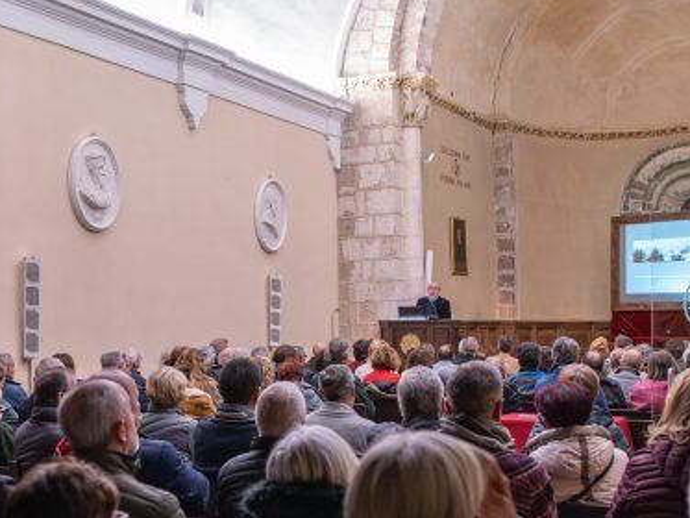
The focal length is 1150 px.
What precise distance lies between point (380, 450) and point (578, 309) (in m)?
18.0

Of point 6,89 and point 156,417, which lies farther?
point 6,89

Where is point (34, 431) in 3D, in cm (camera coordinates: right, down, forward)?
(-128, 71, 462)

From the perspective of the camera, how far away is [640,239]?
18.9 m

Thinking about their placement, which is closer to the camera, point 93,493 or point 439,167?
point 93,493

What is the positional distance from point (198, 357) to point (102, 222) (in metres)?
3.51

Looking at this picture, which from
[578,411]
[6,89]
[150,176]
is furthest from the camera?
[150,176]

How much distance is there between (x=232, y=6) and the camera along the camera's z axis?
13023 millimetres

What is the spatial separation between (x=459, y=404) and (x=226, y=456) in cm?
124

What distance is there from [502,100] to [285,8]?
17.9 feet

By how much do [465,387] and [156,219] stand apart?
8.06 m

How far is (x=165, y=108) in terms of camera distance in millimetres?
11842

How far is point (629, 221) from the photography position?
19.0m

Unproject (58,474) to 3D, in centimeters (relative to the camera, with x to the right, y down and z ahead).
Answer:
(-54, 41, 212)

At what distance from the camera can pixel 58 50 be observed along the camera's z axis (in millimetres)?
10403

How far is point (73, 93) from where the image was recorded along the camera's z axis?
1056 centimetres

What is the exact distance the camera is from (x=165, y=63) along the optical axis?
11833 mm

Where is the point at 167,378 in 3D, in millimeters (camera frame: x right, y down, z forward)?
(-802, 539, 5126)

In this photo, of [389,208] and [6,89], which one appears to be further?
[389,208]

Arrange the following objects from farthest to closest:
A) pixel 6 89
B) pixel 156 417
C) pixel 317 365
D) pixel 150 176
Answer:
1. pixel 150 176
2. pixel 6 89
3. pixel 317 365
4. pixel 156 417

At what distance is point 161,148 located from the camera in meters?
11.7

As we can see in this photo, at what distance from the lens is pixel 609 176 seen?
789 inches

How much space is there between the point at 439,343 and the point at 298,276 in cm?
194
